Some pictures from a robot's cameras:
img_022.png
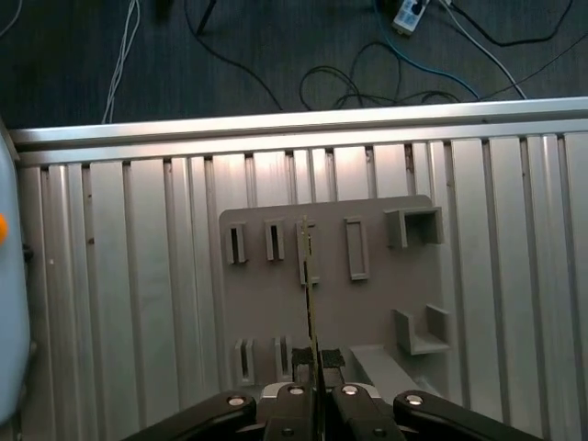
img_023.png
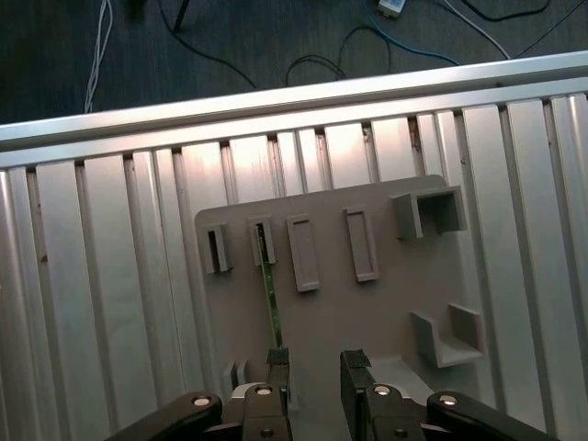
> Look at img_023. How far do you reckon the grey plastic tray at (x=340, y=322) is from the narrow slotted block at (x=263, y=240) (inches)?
Roughly 4 inches.
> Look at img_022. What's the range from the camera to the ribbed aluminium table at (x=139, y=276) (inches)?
14 inches, roughly.
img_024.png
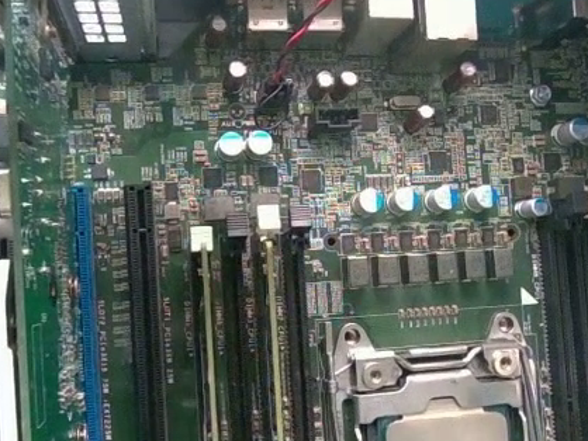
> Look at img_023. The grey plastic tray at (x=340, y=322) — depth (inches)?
That's 12 inches.
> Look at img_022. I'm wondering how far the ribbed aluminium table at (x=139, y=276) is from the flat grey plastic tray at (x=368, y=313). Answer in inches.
Around 9 inches.
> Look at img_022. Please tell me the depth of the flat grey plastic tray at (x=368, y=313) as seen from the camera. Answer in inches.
14 inches.
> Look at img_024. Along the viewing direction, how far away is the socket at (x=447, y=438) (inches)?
Looks like 7 inches.
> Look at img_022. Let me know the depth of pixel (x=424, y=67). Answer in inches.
Maybe 49 inches.
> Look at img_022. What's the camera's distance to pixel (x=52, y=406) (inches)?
It's roughly 14 inches from the lens.
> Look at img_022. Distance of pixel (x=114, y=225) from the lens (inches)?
That's 14 inches.
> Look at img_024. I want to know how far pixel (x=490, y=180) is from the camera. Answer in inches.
About 8 inches.
